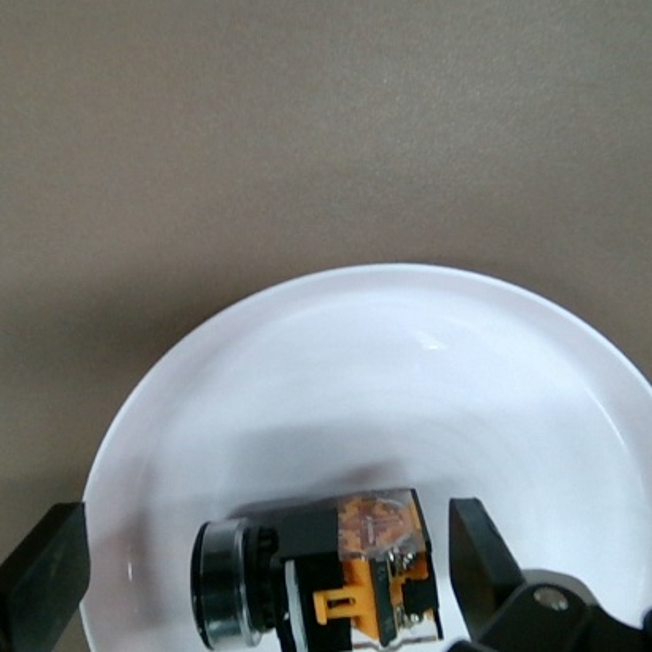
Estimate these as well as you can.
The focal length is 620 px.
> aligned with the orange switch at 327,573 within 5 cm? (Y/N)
Y.
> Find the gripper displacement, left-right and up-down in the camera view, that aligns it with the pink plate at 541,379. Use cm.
8 cm to the right, 3 cm up.
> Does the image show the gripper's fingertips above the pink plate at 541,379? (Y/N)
N.
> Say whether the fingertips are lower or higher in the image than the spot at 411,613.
Higher.
